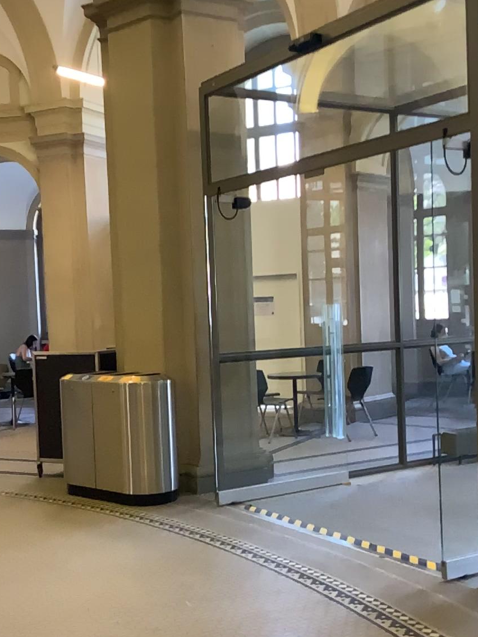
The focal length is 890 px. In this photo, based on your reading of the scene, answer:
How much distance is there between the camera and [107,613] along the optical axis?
439 centimetres

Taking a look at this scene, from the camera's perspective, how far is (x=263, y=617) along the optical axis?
4.28 metres

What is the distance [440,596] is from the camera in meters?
4.44

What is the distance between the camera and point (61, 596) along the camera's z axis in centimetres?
464

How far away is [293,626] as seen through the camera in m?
4.15
